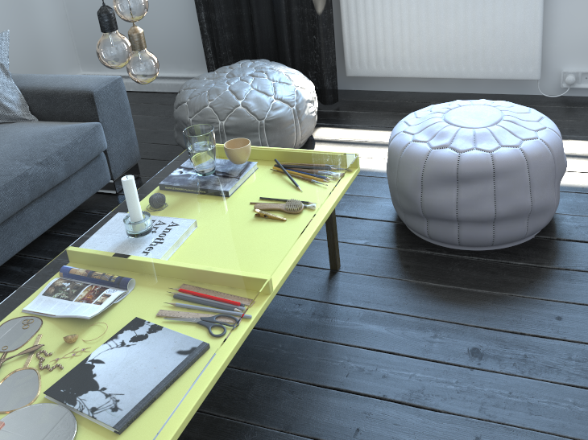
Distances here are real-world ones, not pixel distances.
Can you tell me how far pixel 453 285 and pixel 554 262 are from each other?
13.5 inches

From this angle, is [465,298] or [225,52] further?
[225,52]

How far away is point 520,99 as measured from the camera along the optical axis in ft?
11.6

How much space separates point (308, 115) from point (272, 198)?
27.5ft

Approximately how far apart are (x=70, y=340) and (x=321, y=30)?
9.04 metres

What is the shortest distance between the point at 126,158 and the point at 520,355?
1.87m

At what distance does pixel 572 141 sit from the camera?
10.0 feet

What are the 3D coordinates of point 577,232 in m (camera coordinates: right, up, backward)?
(0.96, -0.04, -2.43)

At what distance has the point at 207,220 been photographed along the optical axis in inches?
463

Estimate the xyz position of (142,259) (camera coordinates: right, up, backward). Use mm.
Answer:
(-1388, -357, -6508)

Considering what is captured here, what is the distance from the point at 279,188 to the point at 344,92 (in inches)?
302

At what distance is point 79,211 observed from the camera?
2.99 meters

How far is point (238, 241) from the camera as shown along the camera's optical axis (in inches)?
453

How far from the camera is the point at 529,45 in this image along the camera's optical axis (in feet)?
11.0

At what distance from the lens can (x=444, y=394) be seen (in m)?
1.86

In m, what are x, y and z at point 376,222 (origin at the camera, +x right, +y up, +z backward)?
(0.30, -0.01, -2.64)

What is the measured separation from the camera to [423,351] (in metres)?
2.01

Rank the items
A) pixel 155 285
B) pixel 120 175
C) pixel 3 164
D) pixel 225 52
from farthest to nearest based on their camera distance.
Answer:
pixel 155 285 > pixel 225 52 > pixel 120 175 > pixel 3 164

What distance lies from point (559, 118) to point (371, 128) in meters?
0.86

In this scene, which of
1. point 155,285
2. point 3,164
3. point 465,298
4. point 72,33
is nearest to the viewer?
point 465,298

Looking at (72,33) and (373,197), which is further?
(72,33)

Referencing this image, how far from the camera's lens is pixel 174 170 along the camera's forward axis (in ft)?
41.9

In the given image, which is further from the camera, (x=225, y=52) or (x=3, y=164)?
(x=225, y=52)
